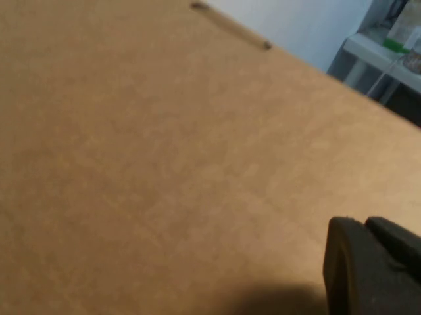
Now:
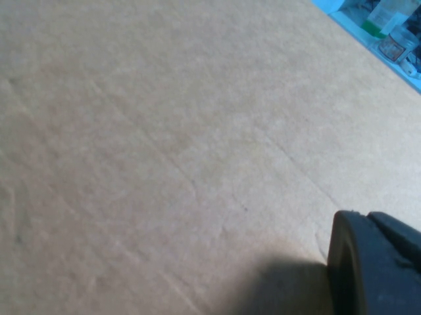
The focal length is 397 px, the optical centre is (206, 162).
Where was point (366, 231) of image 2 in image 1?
on the gripper
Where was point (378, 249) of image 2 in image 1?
on the gripper
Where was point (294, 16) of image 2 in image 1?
[272, 79]
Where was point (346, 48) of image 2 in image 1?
[326, 102]
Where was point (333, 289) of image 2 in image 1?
on the gripper
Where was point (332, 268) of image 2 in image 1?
on the gripper
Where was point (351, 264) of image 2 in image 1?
on the gripper
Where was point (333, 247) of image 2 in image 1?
on the gripper
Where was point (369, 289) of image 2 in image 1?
on the gripper
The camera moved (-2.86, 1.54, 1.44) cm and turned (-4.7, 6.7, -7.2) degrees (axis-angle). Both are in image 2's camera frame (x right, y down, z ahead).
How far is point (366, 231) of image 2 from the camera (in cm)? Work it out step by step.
Match in image 1: it moves with the camera, so can't triangulate
Depth ~ 10.3 cm
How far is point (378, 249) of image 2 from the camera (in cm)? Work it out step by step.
Match in image 1: it moves with the camera, so can't triangulate
Depth ~ 9.3 cm
